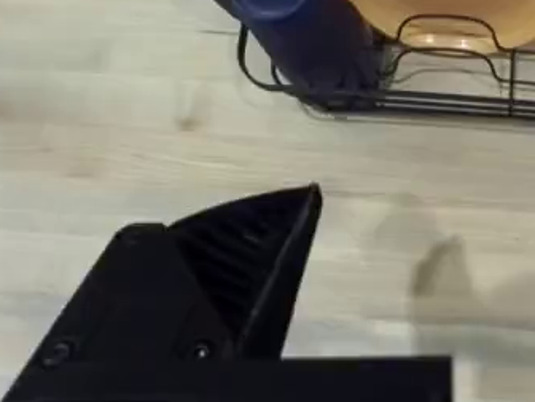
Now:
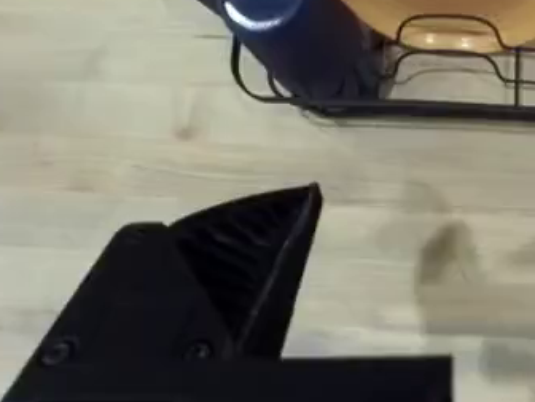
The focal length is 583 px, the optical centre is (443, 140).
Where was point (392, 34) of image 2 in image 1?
[392, 33]
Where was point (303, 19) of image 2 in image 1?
[310, 10]
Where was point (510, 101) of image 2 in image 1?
[505, 99]
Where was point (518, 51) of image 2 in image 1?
[513, 54]
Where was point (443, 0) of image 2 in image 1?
[443, 2]
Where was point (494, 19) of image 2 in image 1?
[492, 22]
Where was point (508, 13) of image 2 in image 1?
[505, 16]
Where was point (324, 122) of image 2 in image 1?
[324, 117]
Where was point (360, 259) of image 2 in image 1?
[356, 250]
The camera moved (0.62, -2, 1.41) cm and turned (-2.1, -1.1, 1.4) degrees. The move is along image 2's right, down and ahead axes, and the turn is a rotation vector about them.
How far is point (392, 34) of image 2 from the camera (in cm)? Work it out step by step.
Match in image 1: (392, 33)
Lens distortion: small
With the camera's turn undone = (392, 33) rotated by (2.1, 1.1, -1.4) degrees = (400, 12)
Disparity in y = 12 − 34 = -22 px
Pixels from centre = 12 − 140 = -128 px
Depth = (focal length × move down − pixels from centre × move ahead) / disparity = (583 × (-2) − (-128) × 1.41) / (-22) = (-1166 − (-180.48)) / (-22) = -985.52 / (-22) = 44.8 cm
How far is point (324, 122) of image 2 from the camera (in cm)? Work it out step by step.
Match in image 1: (324, 117)
Lens distortion: small
With the camera's turn undone = (324, 117) rotated by (2.1, 1.1, -1.4) degrees = (335, 98)
Disparity in y = 98 − 122 = -24 px
Pixels from centre = 98 − 140 = -42 px
Depth = (focal length × move down − pixels from centre × move ahead) / disparity = (583 × (-2) − (-42) × 1.41) / (-24) = (-1166 − (-59.22)) / (-24) = -1106.78 / (-24) = 46.1 cm
